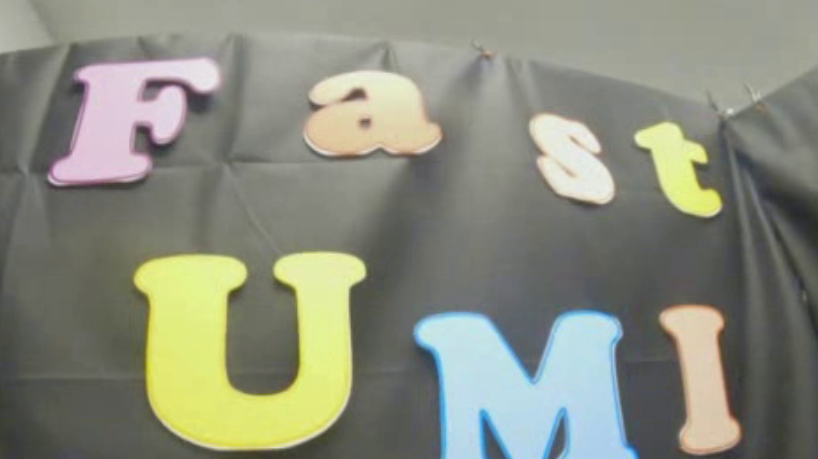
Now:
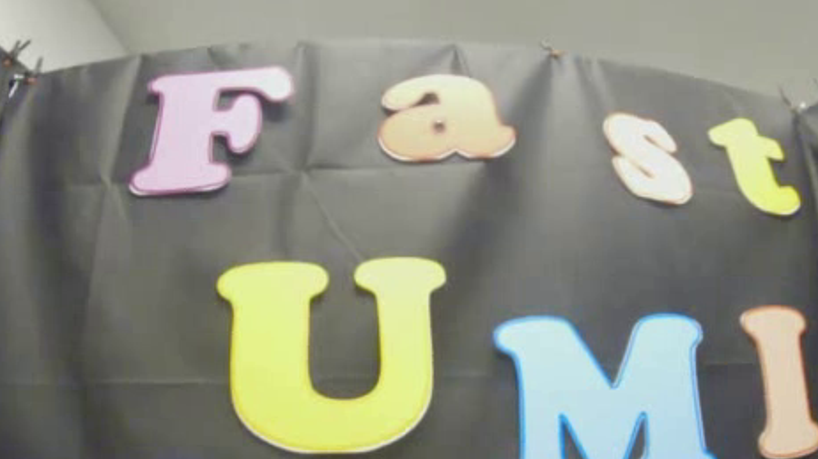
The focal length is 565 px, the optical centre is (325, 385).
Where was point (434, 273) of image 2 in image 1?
[355, 269]
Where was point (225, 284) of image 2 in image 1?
[142, 277]
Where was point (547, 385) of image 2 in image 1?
[468, 381]
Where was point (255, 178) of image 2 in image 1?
[177, 170]
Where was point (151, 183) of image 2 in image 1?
[70, 173]
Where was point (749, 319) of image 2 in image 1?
[669, 317]
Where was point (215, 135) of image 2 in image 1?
[138, 126]
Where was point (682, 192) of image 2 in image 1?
[605, 192]
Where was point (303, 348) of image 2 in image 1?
[221, 343]
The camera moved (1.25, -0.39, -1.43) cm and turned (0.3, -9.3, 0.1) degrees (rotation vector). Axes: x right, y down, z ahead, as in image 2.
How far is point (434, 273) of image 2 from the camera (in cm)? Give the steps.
In image 1: (355, 269)
Lens distortion: too large to triangulate
Estimated depth ≈ 90.5 cm
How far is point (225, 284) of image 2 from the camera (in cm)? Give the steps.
In image 1: (142, 277)
Lens distortion: too large to triangulate
Estimated depth ≈ 92.1 cm
